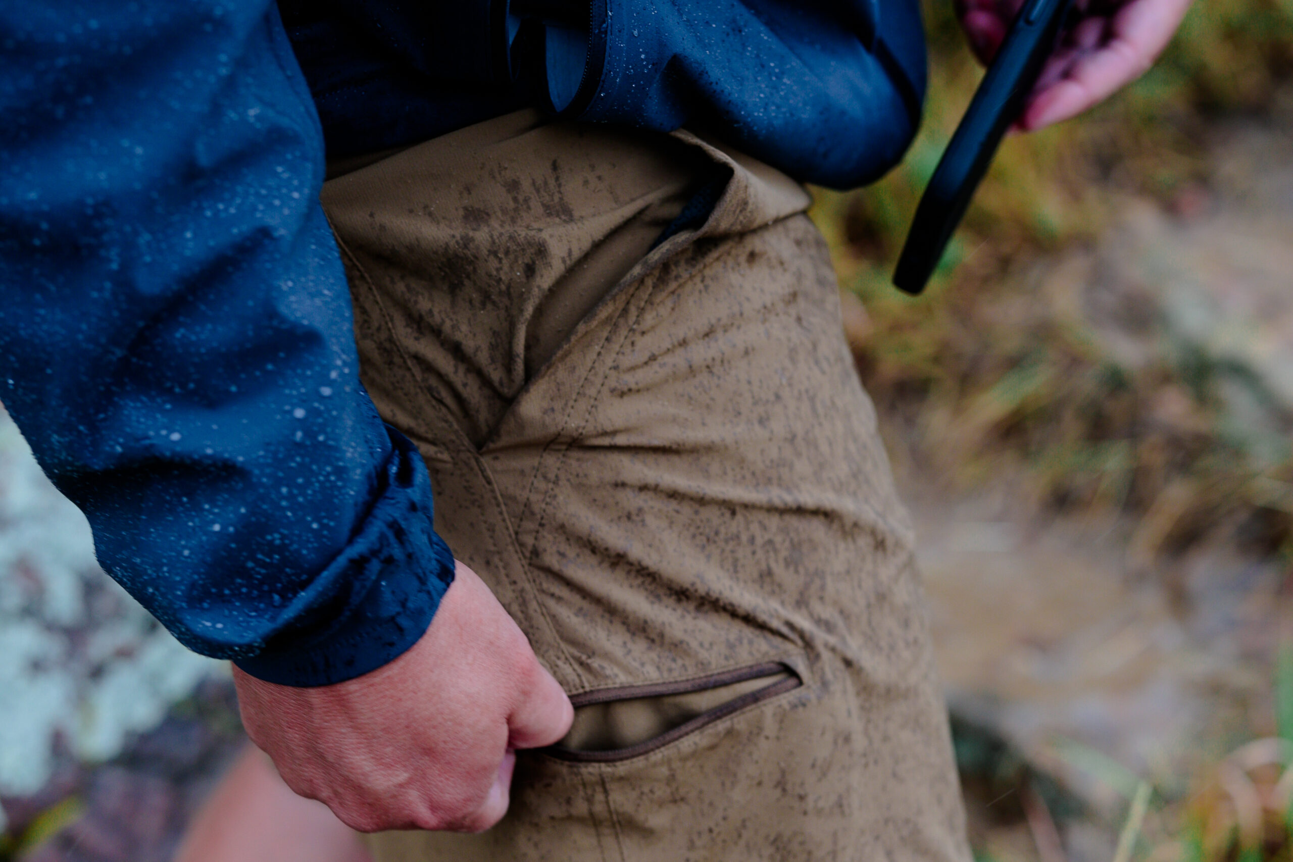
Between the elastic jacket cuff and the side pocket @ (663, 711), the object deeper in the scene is the side pocket.
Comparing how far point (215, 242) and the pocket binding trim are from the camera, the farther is the pocket binding trim.
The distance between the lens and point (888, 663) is 596 millimetres.
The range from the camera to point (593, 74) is 486 millimetres.
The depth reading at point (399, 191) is 521 millimetres.
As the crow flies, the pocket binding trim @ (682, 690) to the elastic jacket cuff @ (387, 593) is 149 millimetres.
